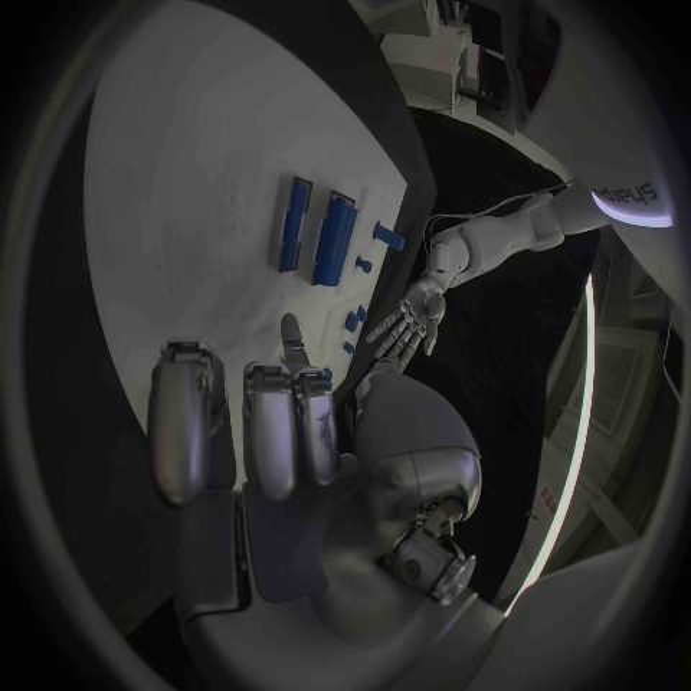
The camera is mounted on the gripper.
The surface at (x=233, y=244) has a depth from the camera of 11.2 centimetres.
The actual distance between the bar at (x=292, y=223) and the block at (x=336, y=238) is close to 4.2 centimetres.
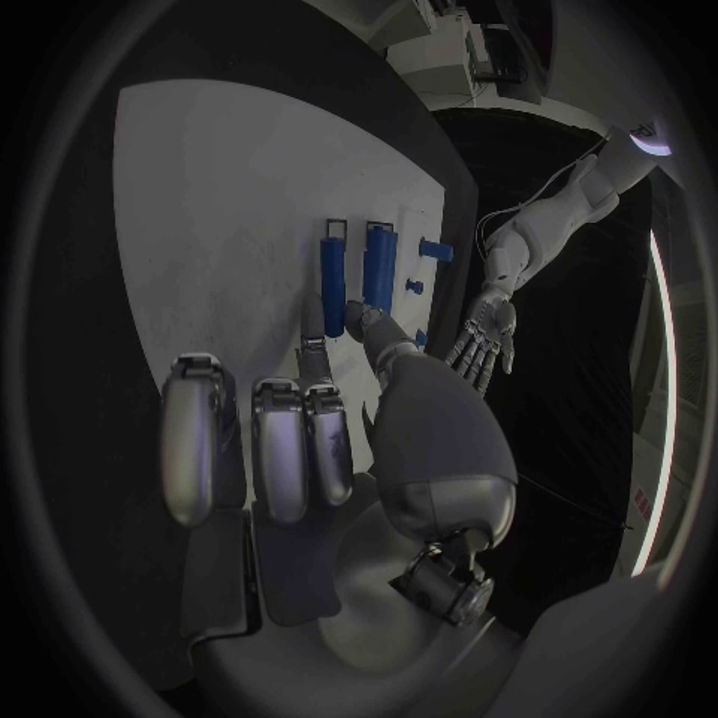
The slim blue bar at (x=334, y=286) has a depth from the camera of 13.0 centimetres.
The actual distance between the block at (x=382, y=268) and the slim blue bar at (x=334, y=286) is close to 5.0 centimetres.
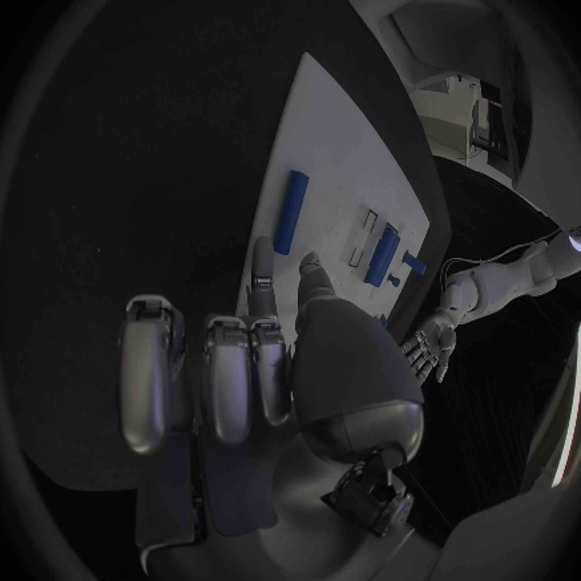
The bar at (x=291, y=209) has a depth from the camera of 12.5 centimetres.
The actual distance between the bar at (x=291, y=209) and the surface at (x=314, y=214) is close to 3.8 centimetres.
